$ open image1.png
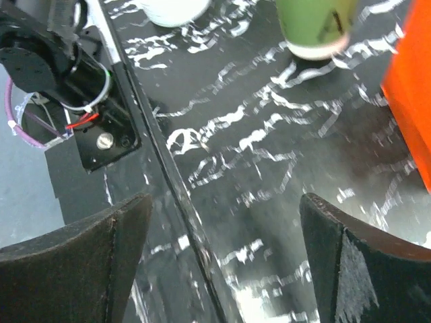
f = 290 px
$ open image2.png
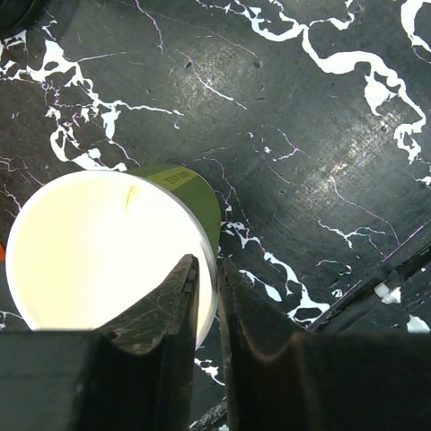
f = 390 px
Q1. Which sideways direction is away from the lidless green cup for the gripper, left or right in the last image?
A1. right

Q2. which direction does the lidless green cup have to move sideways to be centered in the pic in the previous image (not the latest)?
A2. left

